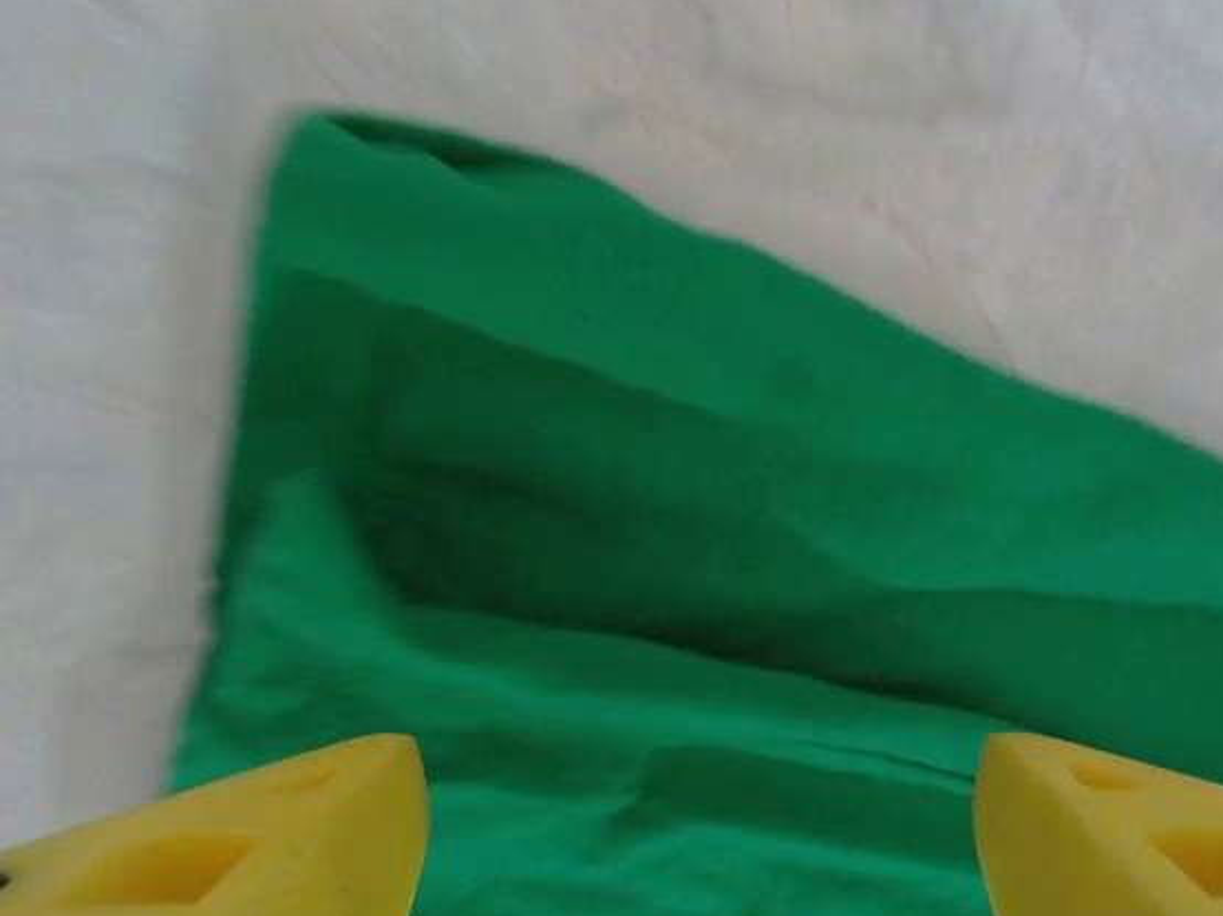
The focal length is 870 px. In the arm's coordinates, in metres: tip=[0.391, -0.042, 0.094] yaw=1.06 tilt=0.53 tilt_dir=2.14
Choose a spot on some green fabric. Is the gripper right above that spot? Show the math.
Green fabric: at (698, 559)
Where the gripper would land: (597, 647)
Gap right in the picture ~ 0.020 m
Gap up in the picture ~ 0.015 m
Picture right, in the arm's axes = (cos(yaw), sin(yaw)) = (cos(1.06), sin(1.06)) = (0.489, 0.872)
Picture up, in the arm's axes = (-sin(yaw), cos(yaw)) = (-0.872, 0.489)
Move = gap right * picture right + gap up * picture up = 0.020 * (0.489, 0.872) + 0.015 * (-0.872, 0.489) = (-0.003, 0.025) m
Goal = tip + move = (0.391, -0.042) + (-0.003, 0.025) = (0.388, -0.017) m
Distance to move = sqrt((-0.003)**2 + 0.025**2) = 0.025 m
Lined up (within 0.02 m)? 0.025 >= 0.02, so no
